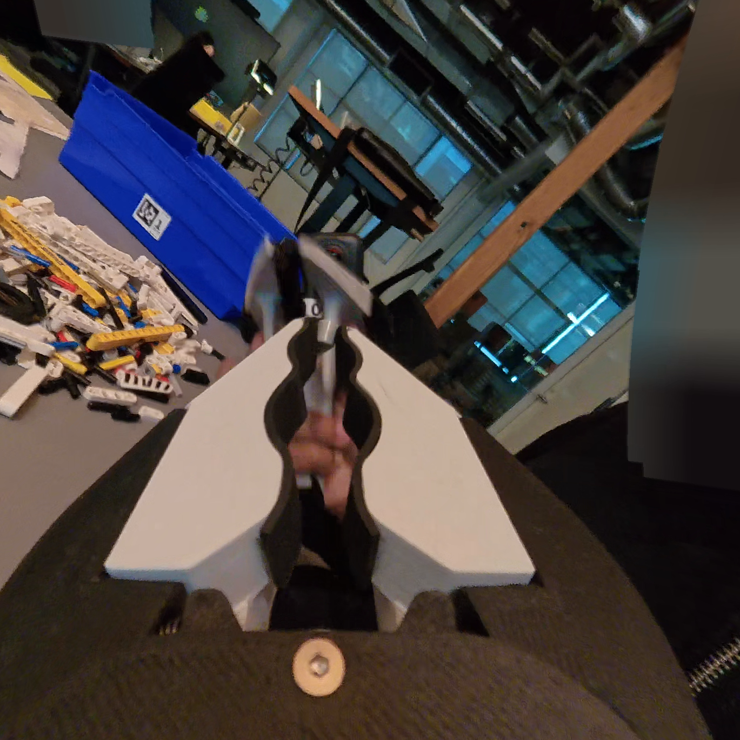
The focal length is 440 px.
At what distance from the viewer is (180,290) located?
424mm

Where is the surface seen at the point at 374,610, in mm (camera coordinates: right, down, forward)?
(0, 138, 253)

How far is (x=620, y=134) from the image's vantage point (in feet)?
8.76

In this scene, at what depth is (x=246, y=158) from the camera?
4.36 metres

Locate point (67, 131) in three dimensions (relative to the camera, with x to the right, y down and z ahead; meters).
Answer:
(-0.419, -0.329, 0.554)

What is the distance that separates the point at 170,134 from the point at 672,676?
27.61 inches

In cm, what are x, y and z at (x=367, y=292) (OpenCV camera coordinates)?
(-0.4, -4.0, 22.0)

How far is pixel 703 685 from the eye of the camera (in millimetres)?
179

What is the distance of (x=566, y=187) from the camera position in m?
2.76

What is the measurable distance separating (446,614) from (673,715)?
0.03 meters

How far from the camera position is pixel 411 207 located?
1717 mm

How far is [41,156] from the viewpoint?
432 millimetres

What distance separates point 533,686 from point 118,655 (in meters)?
0.05

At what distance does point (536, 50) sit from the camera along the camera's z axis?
397.0 cm

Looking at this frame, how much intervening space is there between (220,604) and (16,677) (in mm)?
24

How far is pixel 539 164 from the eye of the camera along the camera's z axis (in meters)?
4.32
